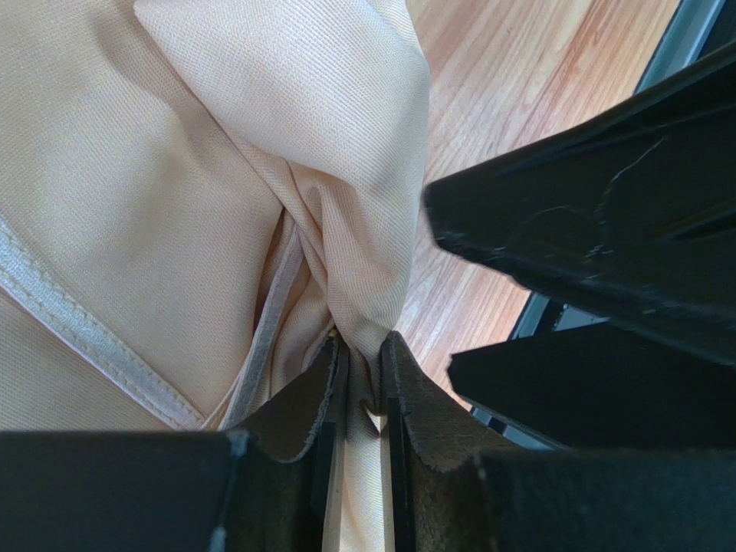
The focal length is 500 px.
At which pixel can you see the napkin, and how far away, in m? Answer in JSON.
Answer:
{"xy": [157, 173], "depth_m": 0.108}

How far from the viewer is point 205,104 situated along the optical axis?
0.356 ft

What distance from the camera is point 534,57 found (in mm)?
194

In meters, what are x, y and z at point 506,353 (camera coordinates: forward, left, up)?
(0.149, -0.041, -0.023)

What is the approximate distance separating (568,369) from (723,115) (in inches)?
3.28

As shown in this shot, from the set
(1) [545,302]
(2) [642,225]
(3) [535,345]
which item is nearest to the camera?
(2) [642,225]

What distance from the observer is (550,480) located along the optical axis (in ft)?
0.103

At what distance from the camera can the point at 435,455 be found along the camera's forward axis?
3.9 centimetres

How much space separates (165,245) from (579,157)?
0.288 ft

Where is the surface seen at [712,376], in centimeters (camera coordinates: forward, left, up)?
(13.4, -9.4, -2.7)

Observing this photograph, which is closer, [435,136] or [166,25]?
[166,25]

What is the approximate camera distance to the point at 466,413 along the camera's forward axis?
8.6 centimetres

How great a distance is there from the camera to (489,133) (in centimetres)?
18.7

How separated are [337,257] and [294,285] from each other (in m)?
0.023

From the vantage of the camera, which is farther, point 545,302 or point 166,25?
point 545,302

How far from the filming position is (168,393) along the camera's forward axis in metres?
0.122

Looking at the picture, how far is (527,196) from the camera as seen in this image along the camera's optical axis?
7.9cm

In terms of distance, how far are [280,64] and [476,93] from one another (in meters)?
0.094
